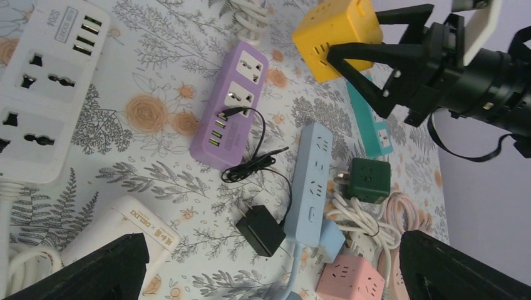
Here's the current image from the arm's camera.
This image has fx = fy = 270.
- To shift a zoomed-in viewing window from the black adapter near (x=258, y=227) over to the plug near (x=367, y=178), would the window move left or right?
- Right
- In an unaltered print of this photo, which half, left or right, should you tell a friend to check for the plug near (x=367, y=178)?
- Right
